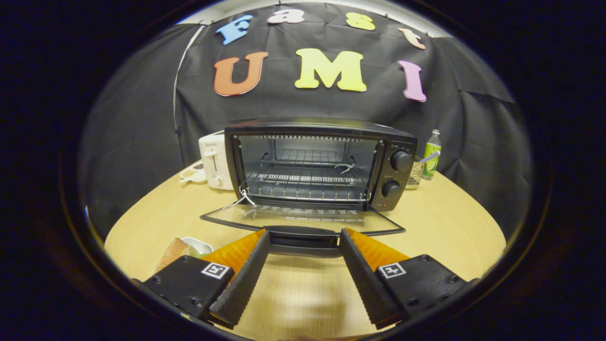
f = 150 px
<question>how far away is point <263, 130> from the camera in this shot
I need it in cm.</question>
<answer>Approximately 21.5 cm.</answer>
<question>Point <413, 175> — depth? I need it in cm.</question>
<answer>Approximately 37.5 cm.</answer>
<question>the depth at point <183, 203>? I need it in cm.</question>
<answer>Approximately 28.8 cm.</answer>
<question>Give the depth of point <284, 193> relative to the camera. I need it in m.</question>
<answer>Approximately 0.310 m.</answer>
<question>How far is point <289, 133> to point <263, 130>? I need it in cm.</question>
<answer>Approximately 4.1 cm.</answer>
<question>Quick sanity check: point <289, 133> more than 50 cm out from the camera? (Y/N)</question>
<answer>N.</answer>
